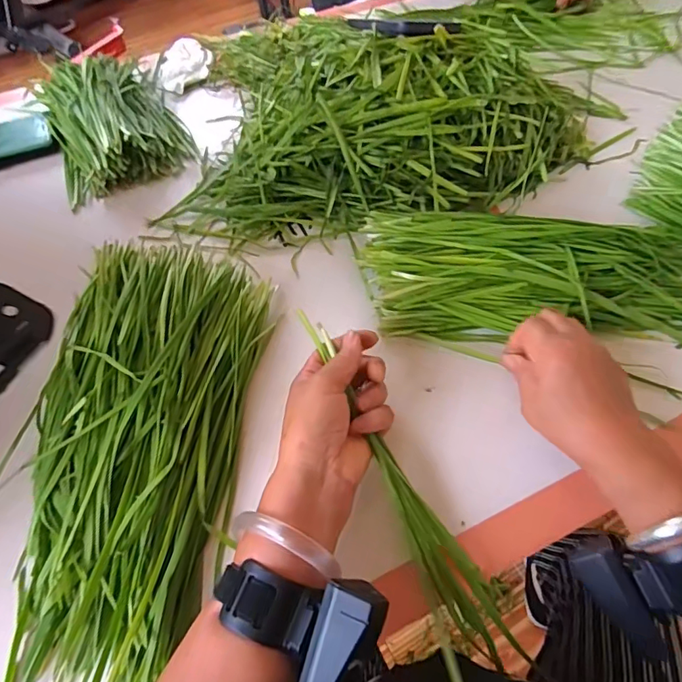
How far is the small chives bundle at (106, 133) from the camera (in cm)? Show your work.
Edge pixels: (61, 60), (114, 192)
True size ~ 17.4 cm
Size in pixels = sqrt((114 - 61)**2 + (192 - 60)**2) = 142 px
Focal length ~ 490 px
Depth = focal length * true size / size in pixels = 490 * 17.4 / 142 = 60.0 cm
